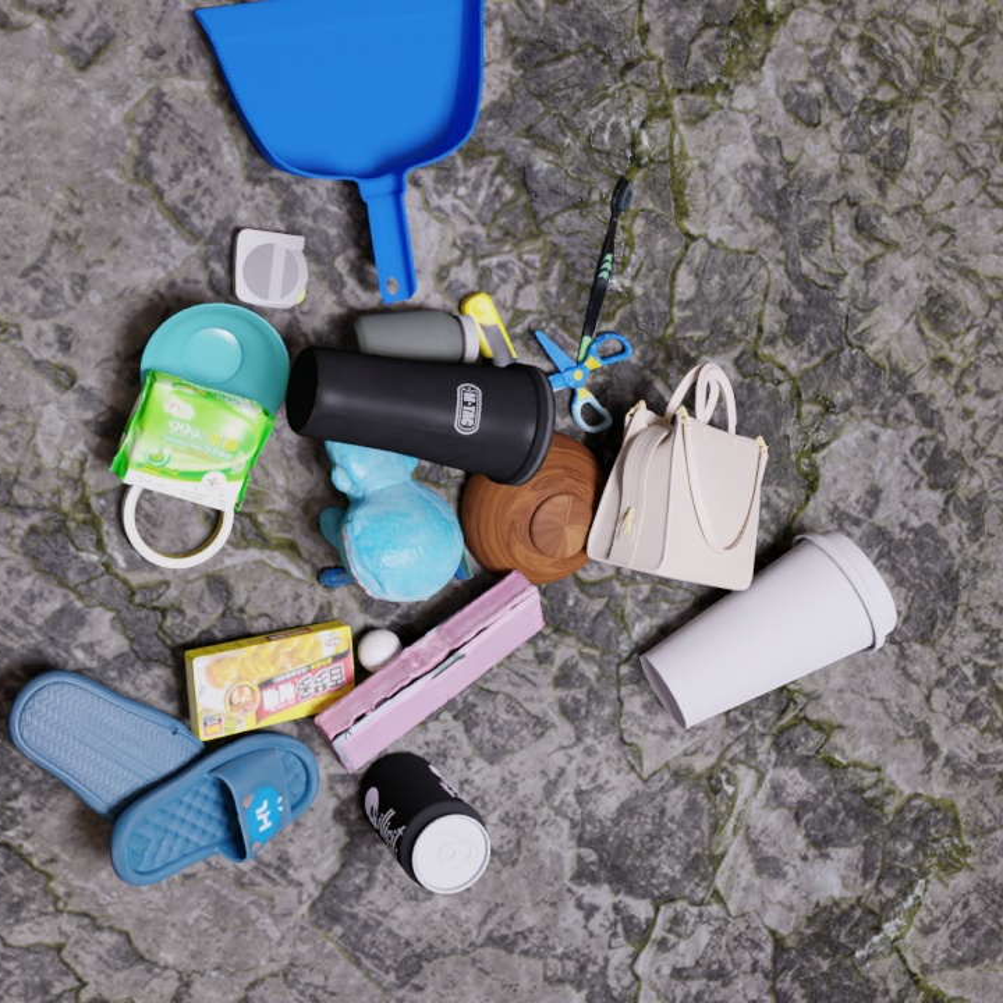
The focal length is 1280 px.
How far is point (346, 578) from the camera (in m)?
1.155
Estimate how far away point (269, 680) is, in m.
1.115
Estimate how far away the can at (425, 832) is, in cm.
114.2
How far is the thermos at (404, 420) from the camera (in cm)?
106.2
